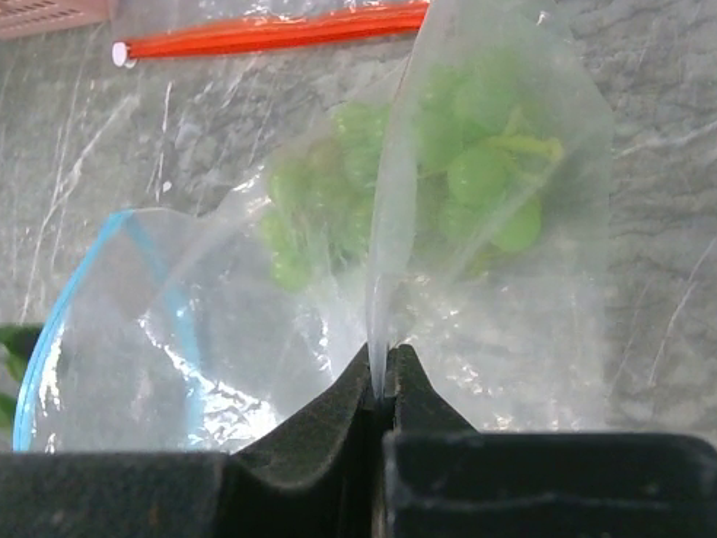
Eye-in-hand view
Compared with the point at (331,75), is the point at (691,149) closer to the camera? -> yes
Can you tell if the point at (593,390) is closer to the camera than the point at (280,159)? -> yes
Which object has the greater depth, the point at (255,114) or the point at (80,215)? -> The point at (80,215) is more distant.
